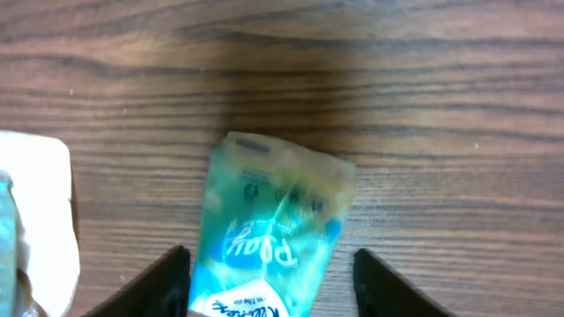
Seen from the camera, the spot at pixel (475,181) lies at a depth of eleven centimetres.
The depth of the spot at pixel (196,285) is ten centimetres.
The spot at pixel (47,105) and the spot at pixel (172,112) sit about six centimetres from each other.
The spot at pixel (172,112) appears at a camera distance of twelve centimetres.
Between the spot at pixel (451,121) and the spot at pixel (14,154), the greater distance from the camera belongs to the spot at pixel (14,154).
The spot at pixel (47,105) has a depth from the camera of twelve centimetres.
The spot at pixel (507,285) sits thirteen centimetres from the camera.
